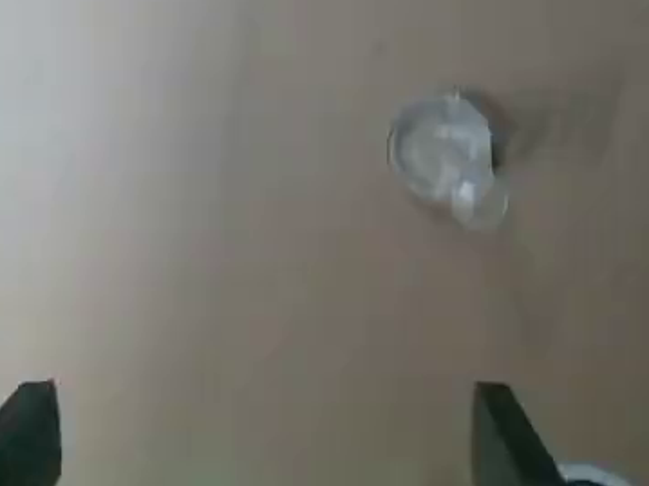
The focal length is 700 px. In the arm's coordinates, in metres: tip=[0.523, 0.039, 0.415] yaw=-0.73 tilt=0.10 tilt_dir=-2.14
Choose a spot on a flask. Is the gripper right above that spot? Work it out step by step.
Flask: pixel (445, 150)
Going straight down, the gripper lands at: (291, 102)
Gap right in the image ≈ 0.125 m
Gap up in the image ≈ -0.041 m
Image right, in the arm's axes = (cos(yaw), sin(yaw)) = (cos(-0.73), sin(-0.73)) = (0.745, -0.667)
Image up, in the arm's axes = (-sin(yaw), cos(yaw)) = (0.667, 0.745)
Move = gap right × image right + gap up × image up = 0.125 × (0.745, -0.667) + (-0.041) × (0.667, 0.745) = (0.066, -0.114) m
New position = tip + move = (0.523, 0.039) + (0.066, -0.114) = (0.589, -0.075) m
Distance to move = √(0.066² + (-0.114)²) = 0.132 m
Lined up (within 0.02 m)? 0.132 ≥ 0.02, so no
